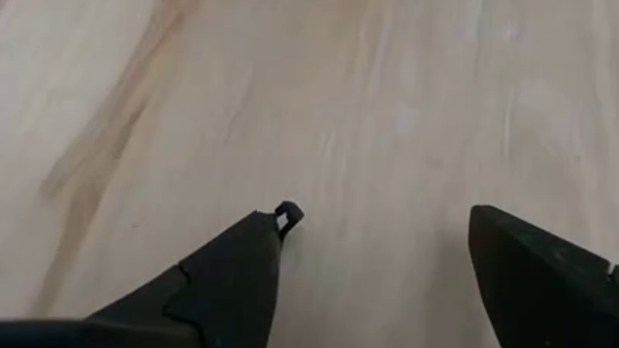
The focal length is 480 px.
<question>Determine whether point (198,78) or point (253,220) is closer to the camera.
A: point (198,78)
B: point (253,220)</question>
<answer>B</answer>
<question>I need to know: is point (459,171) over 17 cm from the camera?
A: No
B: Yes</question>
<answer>A</answer>
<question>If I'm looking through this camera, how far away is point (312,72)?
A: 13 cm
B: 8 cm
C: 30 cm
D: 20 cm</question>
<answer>A</answer>
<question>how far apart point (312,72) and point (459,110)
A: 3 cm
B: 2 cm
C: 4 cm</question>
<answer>C</answer>
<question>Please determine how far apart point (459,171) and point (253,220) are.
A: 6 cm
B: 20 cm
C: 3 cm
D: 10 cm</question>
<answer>A</answer>
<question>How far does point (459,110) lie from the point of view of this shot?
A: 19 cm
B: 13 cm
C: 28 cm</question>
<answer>B</answer>
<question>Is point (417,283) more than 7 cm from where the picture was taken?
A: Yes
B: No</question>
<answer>A</answer>
